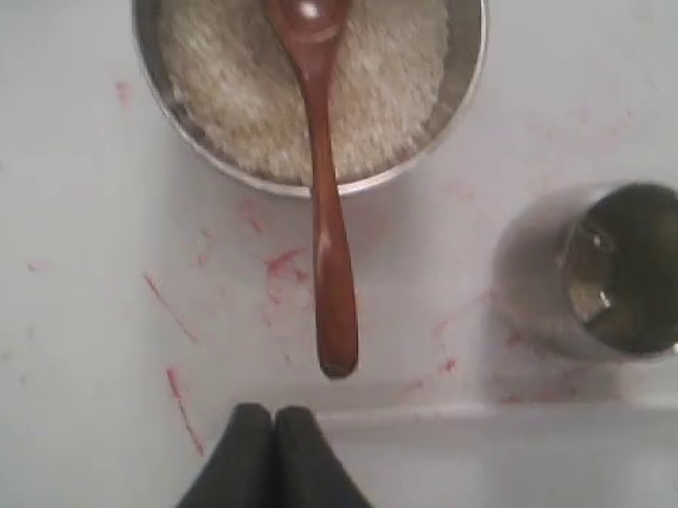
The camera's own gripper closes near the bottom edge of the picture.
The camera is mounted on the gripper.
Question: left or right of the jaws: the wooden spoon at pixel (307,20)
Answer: right

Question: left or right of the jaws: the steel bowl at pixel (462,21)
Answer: right

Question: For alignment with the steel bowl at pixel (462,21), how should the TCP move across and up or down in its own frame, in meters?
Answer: 0.080 right, 0.079 up

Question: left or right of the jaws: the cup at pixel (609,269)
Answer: right

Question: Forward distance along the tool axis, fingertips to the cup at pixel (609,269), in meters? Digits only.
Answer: 0.221

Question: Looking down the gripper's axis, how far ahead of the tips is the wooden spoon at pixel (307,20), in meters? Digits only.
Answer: 0.210

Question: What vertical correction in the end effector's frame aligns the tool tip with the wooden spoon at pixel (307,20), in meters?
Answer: 0.080 up

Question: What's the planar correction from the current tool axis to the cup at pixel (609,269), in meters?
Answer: 0.166 right, 0.032 down

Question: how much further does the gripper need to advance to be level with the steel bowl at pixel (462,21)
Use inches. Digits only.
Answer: 8.0

